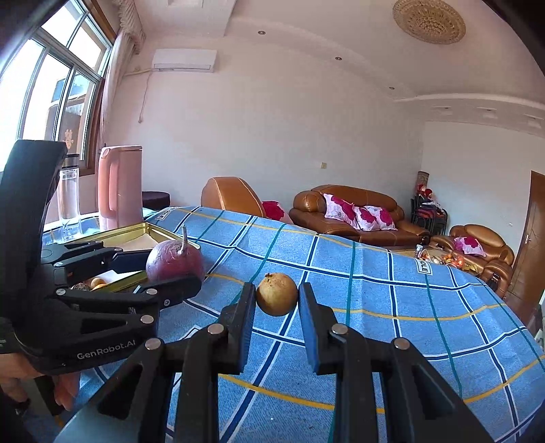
The camera's distance to the small yellow-brown fruit @ (277,295) comes out to 11 centimeters.
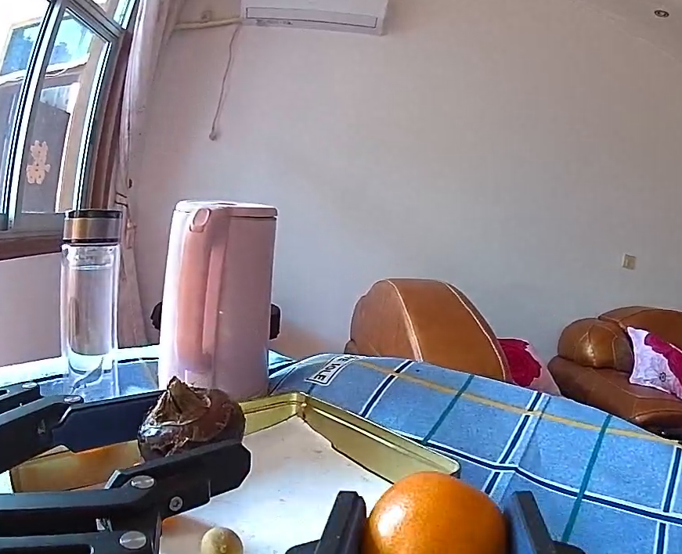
The camera's distance to the surface at (407,457) comes out to 36 centimeters.
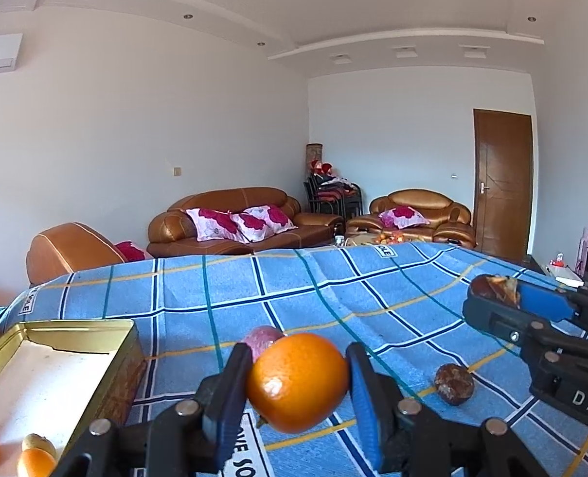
The camera's distance to the table @ (307,294) comes out to 42 centimeters.
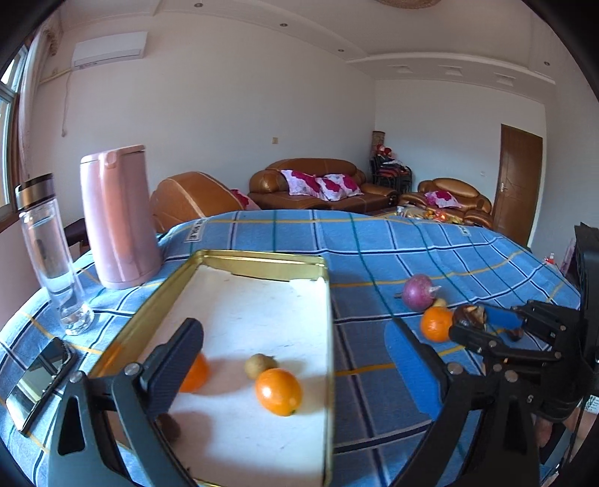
The camera's distance to the small greenish-brown fruit @ (260,365) comes out to 18 centimeters.
